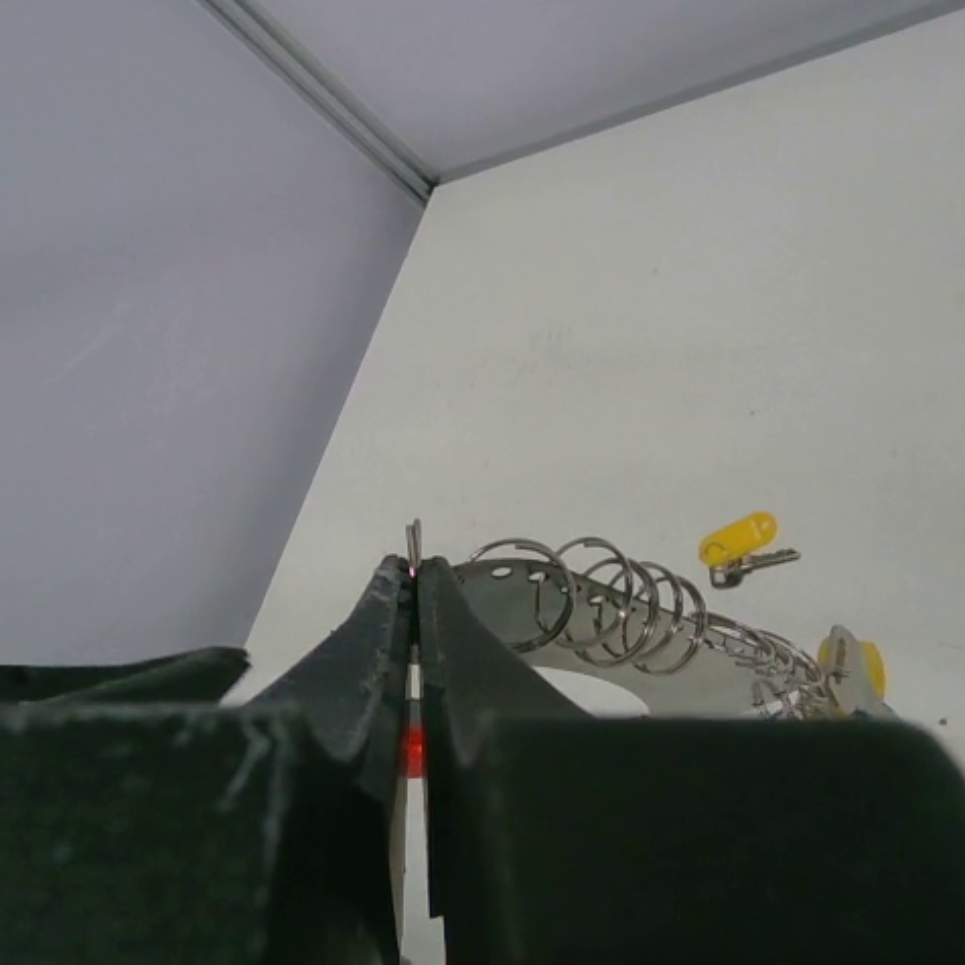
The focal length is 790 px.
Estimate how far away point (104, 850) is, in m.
0.030
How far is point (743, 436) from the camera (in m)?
0.500
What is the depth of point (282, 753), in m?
0.033
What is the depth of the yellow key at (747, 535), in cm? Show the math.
Actual size ≈ 4.8 cm
Edges: (700, 559), (775, 522)
Size in pixels = √((775 - 700)² + (559 - 522)²) = 84 px
Distance = focal length · actual size / size in pixels = 790 · 4.8 / 84 = 45.1 cm
